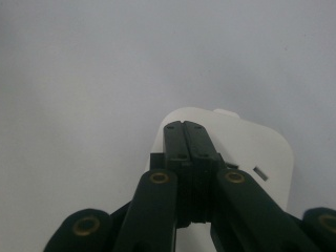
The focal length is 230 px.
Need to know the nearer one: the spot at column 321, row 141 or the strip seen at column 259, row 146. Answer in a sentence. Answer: Of the spot at column 321, row 141 and the strip seen at column 259, row 146, the camera is closer to the strip seen at column 259, row 146.
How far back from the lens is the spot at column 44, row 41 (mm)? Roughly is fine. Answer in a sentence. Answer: From the lens, the spot at column 44, row 41 is about 172 mm away.
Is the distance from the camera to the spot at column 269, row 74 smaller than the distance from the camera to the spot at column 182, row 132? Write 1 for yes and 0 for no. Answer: 0
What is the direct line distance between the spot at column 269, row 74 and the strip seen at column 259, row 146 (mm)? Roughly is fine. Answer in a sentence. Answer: In the real scene, the spot at column 269, row 74 and the strip seen at column 259, row 146 are separated by 70 mm, point to point.
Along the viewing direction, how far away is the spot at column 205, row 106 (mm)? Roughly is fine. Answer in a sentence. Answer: Measured from the camera, the spot at column 205, row 106 is 154 mm away.
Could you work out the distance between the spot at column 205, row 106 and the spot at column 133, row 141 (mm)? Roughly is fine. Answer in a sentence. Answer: Measured point to point, the spot at column 205, row 106 and the spot at column 133, row 141 are 53 mm apart.
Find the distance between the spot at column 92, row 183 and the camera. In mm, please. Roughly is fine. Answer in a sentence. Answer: The camera is separated from the spot at column 92, row 183 by 141 mm.
